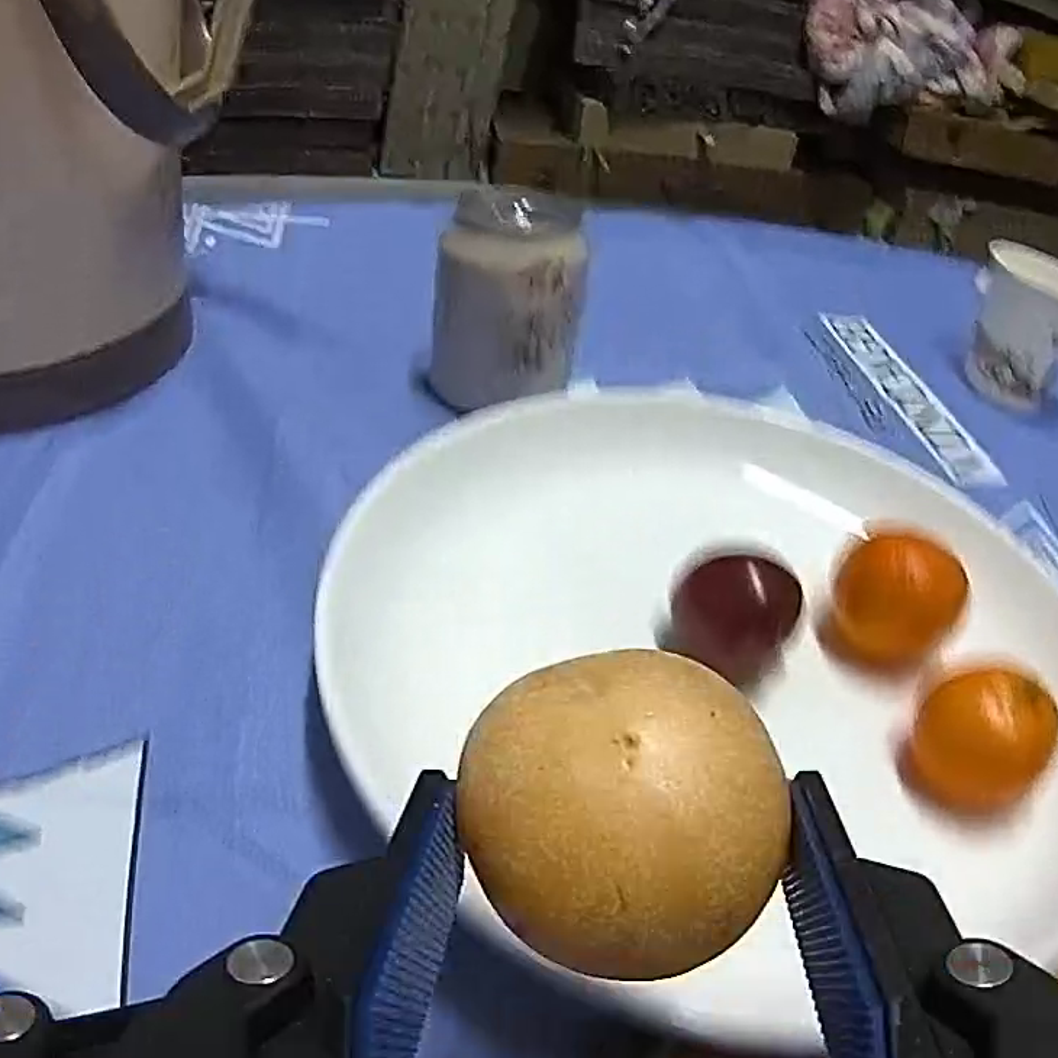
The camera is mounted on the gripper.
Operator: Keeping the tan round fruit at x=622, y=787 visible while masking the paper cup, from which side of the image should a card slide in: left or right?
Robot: Right.
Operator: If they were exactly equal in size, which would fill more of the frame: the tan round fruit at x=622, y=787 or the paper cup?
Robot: The tan round fruit.
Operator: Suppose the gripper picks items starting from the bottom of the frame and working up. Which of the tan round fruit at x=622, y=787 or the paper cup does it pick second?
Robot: The paper cup.
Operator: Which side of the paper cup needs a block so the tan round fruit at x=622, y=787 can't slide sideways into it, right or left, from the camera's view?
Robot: Left.
